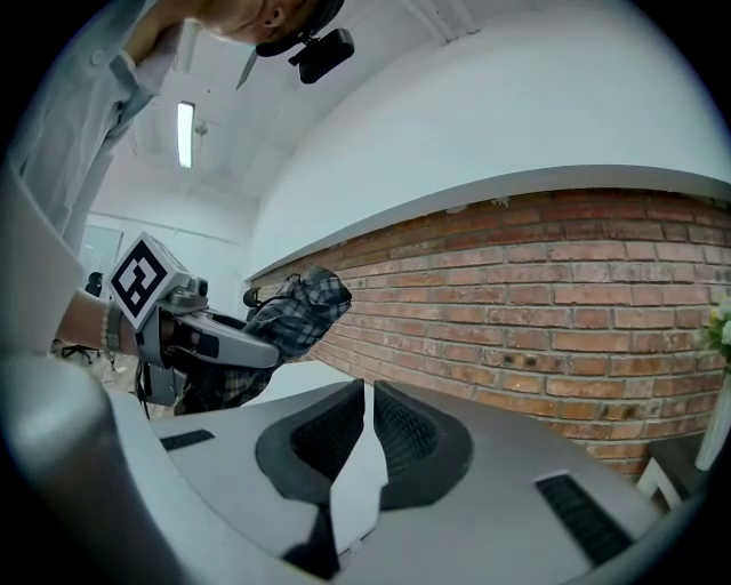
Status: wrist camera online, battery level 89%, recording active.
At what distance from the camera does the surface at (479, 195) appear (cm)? Depth: 44.9 cm.
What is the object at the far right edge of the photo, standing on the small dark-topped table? It is a white vase holding flowers and greenery.
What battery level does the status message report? 89%
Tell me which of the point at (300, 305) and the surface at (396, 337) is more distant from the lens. The surface at (396, 337) is deeper.
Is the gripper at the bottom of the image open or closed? The gripper appears to be closed, or nearly so, with its jaws close together.
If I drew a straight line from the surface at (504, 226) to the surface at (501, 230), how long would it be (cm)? It comes to 1.4 cm.
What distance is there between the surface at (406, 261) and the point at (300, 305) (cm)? They're about 58.9 cm apart.
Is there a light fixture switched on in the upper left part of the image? Yes, there is.
